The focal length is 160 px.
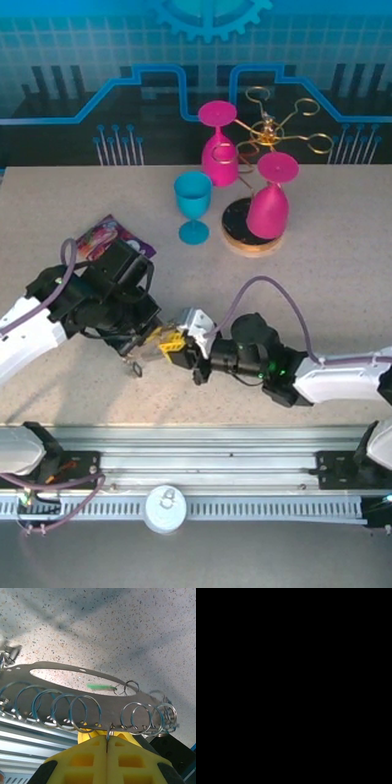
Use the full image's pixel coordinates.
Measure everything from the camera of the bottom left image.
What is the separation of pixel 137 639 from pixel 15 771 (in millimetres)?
345

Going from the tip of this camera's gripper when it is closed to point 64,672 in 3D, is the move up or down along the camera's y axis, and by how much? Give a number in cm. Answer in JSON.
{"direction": "up", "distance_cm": 5.5}

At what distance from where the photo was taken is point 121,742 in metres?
0.080

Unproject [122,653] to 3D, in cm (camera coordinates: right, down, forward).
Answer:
(4.4, -5.8, 28.3)

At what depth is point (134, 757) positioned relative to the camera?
7.0 cm

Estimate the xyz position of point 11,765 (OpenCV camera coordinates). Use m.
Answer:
(-0.165, 0.152, 0.306)

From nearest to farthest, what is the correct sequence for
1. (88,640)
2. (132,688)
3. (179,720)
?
1. (88,640)
2. (132,688)
3. (179,720)

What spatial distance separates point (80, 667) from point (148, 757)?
0.703 feet

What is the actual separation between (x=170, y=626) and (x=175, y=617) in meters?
0.017

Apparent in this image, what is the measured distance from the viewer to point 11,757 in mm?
298

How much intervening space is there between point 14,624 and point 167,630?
25.8cm

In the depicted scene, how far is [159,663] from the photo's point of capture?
329 mm

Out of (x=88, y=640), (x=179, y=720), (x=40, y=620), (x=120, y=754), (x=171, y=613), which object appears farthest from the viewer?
(x=179, y=720)

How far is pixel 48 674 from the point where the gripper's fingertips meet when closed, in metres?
0.184

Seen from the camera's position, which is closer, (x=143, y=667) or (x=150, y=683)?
(x=143, y=667)

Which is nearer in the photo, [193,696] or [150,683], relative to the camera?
[150,683]

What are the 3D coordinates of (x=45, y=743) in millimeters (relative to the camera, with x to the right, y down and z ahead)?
(-103, 113, 314)

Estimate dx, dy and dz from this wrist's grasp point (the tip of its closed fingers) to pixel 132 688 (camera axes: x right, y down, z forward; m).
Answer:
(0.068, -0.029, 0.240)

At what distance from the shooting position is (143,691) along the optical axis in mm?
351

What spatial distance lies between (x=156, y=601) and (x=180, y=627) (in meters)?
0.084

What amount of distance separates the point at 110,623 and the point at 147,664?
0.392 feet

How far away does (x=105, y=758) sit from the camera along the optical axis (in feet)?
0.214

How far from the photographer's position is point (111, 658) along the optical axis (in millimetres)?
279

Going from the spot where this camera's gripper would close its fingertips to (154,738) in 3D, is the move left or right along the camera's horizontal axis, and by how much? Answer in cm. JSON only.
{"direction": "right", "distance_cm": 5.2}

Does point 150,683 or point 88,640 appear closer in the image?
point 88,640

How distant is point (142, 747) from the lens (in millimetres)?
73

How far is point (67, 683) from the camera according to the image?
269 millimetres
